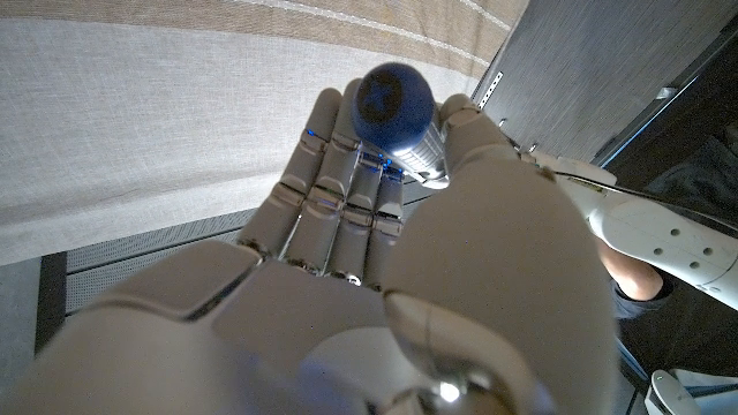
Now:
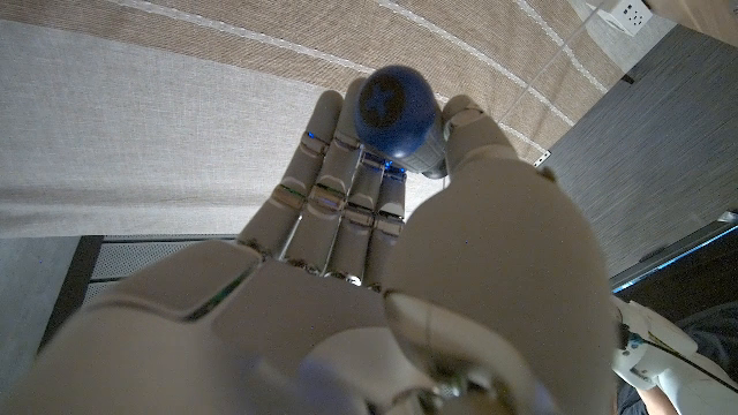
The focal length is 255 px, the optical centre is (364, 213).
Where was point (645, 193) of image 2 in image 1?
[592, 89]
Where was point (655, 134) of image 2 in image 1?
[594, 28]
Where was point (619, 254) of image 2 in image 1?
[578, 154]
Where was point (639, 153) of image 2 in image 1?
[582, 52]
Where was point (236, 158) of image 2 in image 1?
[169, 136]
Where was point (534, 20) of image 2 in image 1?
out of view
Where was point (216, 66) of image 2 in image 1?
[105, 30]
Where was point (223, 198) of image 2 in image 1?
[170, 185]
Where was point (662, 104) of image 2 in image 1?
out of view
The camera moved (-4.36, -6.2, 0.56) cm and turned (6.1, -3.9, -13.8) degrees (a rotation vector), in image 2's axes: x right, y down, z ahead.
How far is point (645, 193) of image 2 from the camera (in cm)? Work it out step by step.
Same point in image 1: (592, 89)
Lens distortion: small, but non-square pixels can throw off triangulation
Depth ≈ 151.8 cm
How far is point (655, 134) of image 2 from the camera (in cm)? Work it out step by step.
Same point in image 1: (594, 28)
Lens distortion: small, but non-square pixels can throw off triangulation
Depth ≈ 144.2 cm
